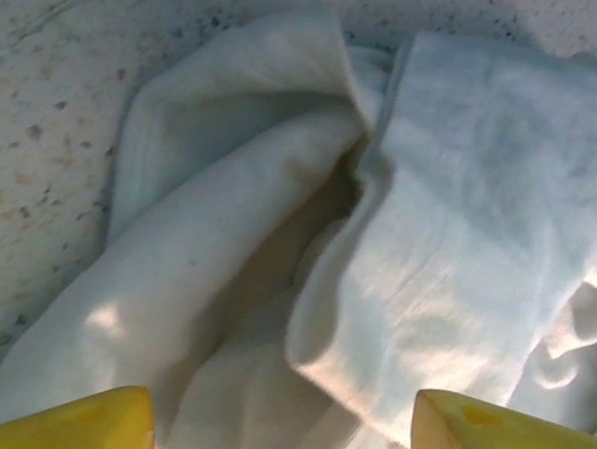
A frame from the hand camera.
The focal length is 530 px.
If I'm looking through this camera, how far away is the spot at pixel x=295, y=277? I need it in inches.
The spot at pixel x=295, y=277 sits about 6.2 inches away.
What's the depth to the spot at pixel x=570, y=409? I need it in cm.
29.8 centimeters from the camera.
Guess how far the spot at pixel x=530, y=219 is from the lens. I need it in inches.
Roughly 5.1 inches from the viewpoint.
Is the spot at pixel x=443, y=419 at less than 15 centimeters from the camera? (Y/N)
Y.
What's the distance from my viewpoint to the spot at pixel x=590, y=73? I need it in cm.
16.6 centimeters or so.
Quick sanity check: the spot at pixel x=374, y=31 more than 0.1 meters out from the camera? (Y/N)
Y.
